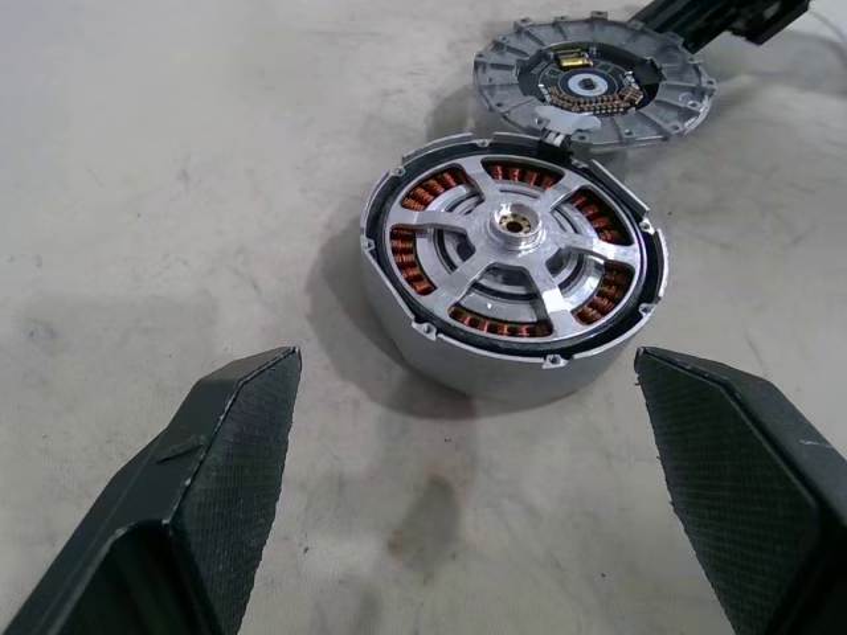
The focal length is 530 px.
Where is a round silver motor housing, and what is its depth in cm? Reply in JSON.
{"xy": [495, 338], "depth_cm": 14.4}
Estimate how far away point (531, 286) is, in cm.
15.6
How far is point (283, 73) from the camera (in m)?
0.244
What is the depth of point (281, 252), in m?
0.186
